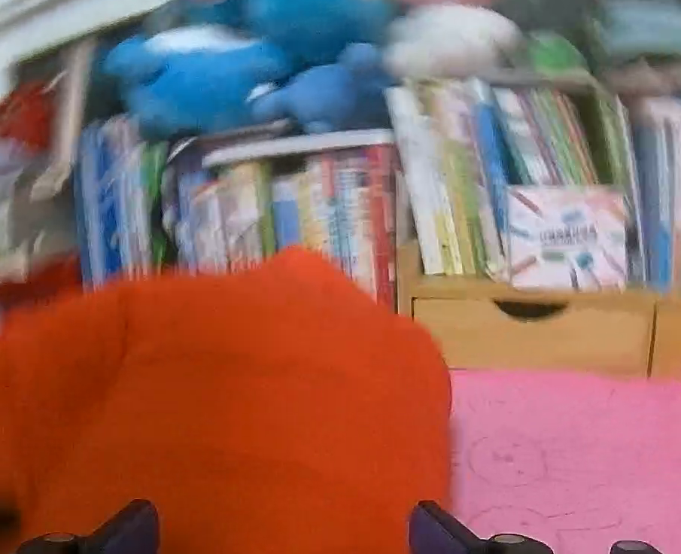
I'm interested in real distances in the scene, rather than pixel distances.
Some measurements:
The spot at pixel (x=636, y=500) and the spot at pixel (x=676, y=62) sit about 17.6 in from each other.
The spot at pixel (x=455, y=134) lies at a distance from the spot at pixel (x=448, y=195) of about 2.6 in.
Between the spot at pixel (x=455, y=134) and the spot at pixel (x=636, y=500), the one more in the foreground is the spot at pixel (x=636, y=500).
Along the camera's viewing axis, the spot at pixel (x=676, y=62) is 19.2 in out.
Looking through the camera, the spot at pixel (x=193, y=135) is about 23.4 in away.
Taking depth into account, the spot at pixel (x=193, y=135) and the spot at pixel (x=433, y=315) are 12.5 in apart.
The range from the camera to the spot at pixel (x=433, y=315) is 21.0 in.
